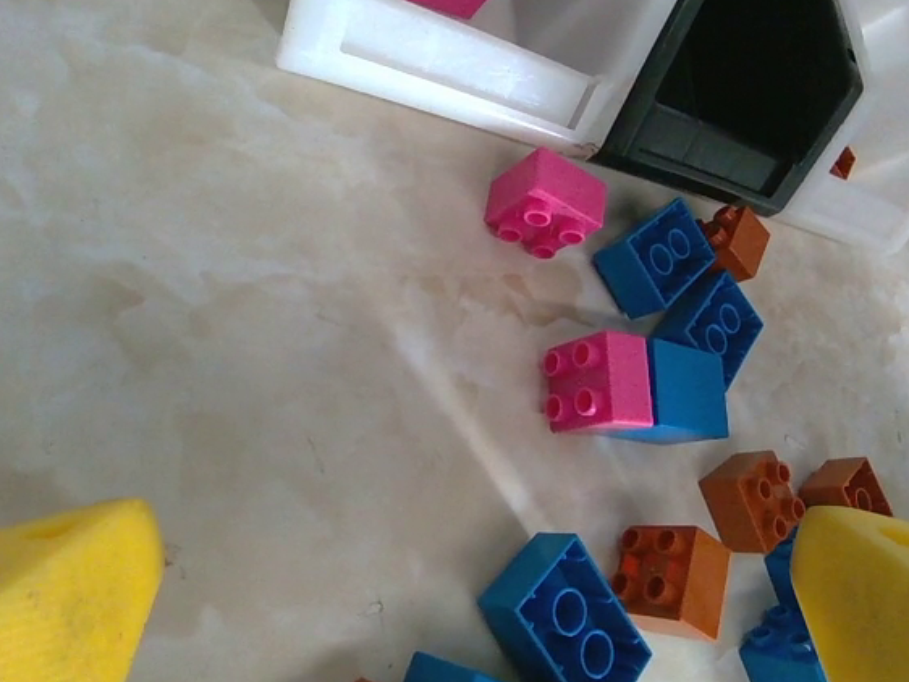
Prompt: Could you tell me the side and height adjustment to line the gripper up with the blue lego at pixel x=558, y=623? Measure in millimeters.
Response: Right 25mm / down 98mm.

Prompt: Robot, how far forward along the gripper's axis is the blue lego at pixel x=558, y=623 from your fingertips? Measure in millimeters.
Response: 60mm.

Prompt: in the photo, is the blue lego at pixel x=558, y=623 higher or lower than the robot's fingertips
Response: Lower.

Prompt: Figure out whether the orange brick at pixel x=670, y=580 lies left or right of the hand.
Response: Right.

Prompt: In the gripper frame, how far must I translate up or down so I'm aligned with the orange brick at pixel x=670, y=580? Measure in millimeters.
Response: Down 102mm.

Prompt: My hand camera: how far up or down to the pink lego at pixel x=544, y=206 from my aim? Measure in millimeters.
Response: Up 5mm.

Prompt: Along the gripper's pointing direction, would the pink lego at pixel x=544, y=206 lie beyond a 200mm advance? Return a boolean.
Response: False

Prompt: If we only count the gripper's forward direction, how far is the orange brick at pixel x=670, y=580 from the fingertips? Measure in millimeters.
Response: 79mm.

